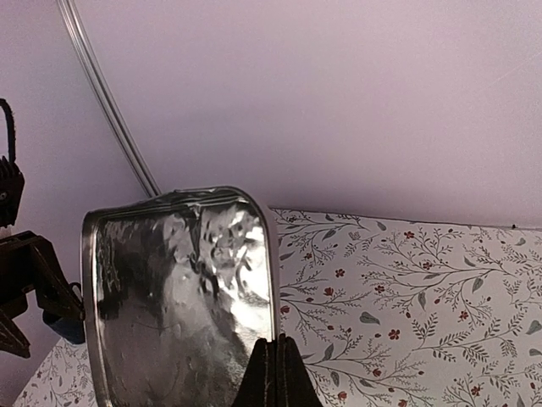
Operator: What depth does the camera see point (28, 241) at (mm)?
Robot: Roughly 191 millimetres
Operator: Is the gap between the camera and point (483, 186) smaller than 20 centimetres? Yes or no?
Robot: No
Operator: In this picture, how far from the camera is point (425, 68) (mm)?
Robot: Roughly 342 millimetres
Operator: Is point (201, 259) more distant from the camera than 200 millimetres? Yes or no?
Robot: No
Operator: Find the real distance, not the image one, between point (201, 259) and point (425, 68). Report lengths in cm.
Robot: Roughly 39.3 centimetres
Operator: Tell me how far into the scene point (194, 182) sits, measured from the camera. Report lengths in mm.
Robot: Roughly 710 millimetres
